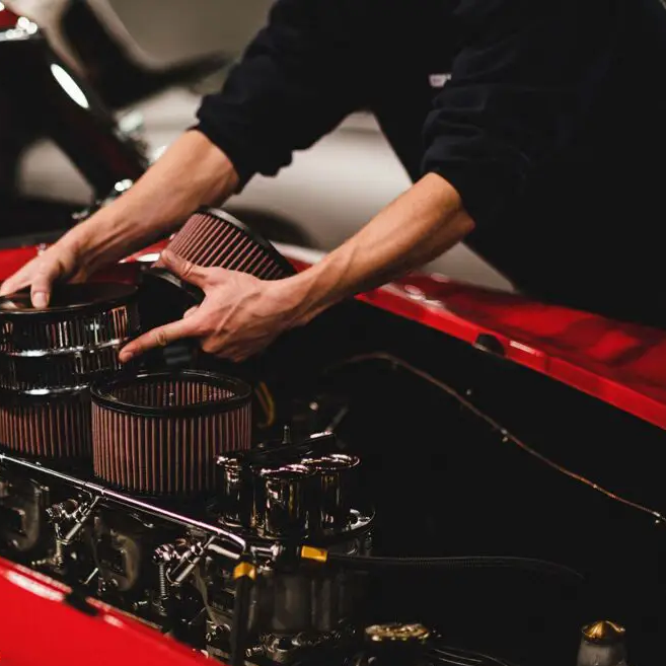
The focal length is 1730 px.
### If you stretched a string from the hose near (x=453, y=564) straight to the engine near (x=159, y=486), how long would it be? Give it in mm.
Somewhere around 354 millimeters.

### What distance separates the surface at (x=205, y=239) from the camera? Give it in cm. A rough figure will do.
It's roughly 221 centimeters from the lens.

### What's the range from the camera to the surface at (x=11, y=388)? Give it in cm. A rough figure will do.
Approximately 216 centimeters.

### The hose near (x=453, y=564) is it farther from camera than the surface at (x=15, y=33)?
no

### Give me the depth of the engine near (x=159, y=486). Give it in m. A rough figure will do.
The camera is 1.99 meters from the engine near (x=159, y=486).

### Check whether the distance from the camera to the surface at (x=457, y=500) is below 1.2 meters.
no

